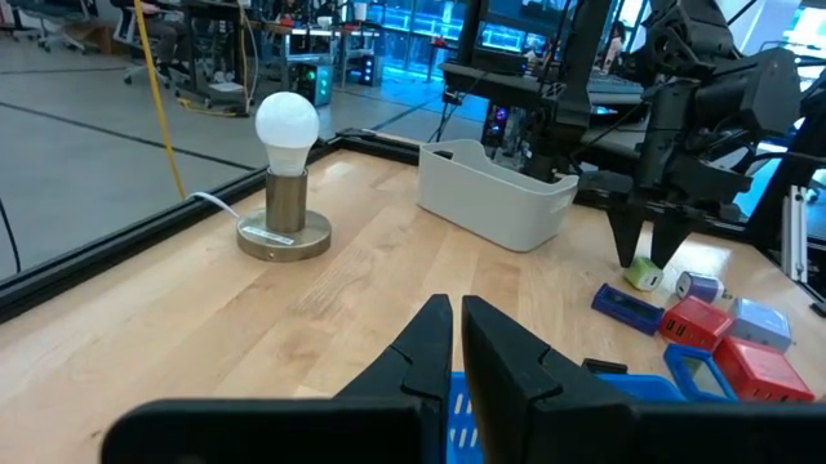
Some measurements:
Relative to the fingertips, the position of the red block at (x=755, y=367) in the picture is lower.
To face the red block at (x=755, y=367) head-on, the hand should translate 26.3 centimeters right and 15.8 centimeters down.
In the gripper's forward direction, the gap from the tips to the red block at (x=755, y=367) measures 18.2 centimeters.
